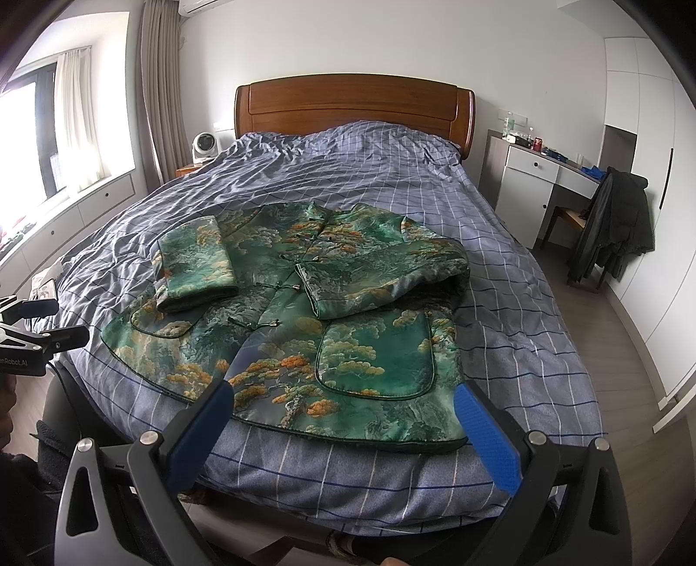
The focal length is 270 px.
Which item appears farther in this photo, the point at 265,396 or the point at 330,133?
the point at 330,133

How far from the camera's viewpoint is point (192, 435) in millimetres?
70

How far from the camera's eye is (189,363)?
303 mm

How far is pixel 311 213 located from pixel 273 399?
1.658 ft

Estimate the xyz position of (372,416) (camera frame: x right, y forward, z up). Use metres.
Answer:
(0.030, 0.257, -0.120)

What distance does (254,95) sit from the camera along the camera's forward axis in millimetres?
1563

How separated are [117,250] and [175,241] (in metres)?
0.33

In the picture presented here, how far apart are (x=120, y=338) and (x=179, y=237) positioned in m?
0.27

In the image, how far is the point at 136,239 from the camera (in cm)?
60.8

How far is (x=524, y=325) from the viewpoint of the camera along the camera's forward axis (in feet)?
1.27

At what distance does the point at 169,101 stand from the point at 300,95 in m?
1.35

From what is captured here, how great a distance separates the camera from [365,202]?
783 millimetres

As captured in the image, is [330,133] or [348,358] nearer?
[348,358]

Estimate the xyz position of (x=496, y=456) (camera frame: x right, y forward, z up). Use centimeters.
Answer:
(5.1, 6.7, -5.3)

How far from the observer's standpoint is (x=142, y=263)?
509 millimetres

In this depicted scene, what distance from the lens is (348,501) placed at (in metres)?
0.23

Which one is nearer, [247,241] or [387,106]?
[247,241]
